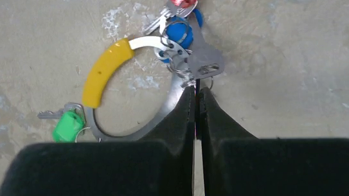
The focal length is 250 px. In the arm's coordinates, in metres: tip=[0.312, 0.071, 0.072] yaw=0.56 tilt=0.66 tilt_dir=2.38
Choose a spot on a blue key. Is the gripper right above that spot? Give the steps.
Blue key: at (182, 32)
Spot straight below the gripper: (205, 76)
Gap right in the image ≈ -0.020 m
Gap up in the image ≈ 0.028 m
Image right, in the arm's axes = (cos(yaw), sin(yaw)) = (cos(0.56), sin(0.56)) = (0.847, 0.531)
Image up, in the arm's axes = (-sin(yaw), cos(yaw)) = (-0.531, 0.847)
Move = gap right × image right + gap up × image up = -0.020 × (0.847, 0.531) + 0.028 × (-0.531, 0.847) = (-0.032, 0.013) m
New position = tip + move = (0.312, 0.071) + (-0.032, 0.013) = (0.280, 0.084) m
Length of the move = √((-0.032)² + 0.013²) = 0.035 m
Lined up (within 0.02 m)? 0.035 ≥ 0.02, so no
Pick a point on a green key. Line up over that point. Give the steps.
Green key: at (69, 126)
Spot straight below the gripper: (205, 76)
Gap right in the image ≈ -0.136 m
Gap up in the image ≈ -0.066 m
Image right, in the arm's axes = (cos(yaw), sin(yaw)) = (cos(0.56), sin(0.56)) = (0.847, 0.531)
Image up, in the arm's axes = (-sin(yaw), cos(yaw)) = (-0.531, 0.847)
Move = gap right × image right + gap up × image up = -0.136 × (0.847, 0.531) + (-0.066) × (-0.531, 0.847) = (-0.080, -0.128) m
New position = tip + move = (0.312, 0.071) + (-0.080, -0.128) = (0.232, -0.057) m
Length of the move = √((-0.080)² + (-0.128)²) = 0.151 m
Lined up before moving (within 0.02 m)? 0.151 ≥ 0.02, so no
